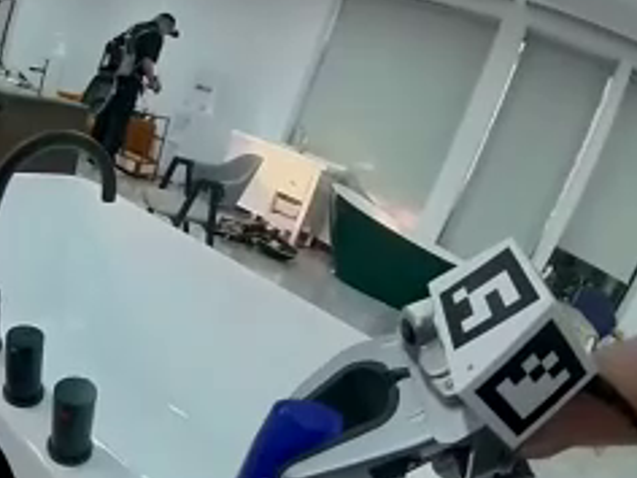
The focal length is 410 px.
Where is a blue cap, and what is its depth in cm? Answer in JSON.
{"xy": [284, 441], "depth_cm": 25.0}
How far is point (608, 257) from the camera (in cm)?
281.1
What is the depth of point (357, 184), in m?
3.84
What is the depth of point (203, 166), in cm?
209.5
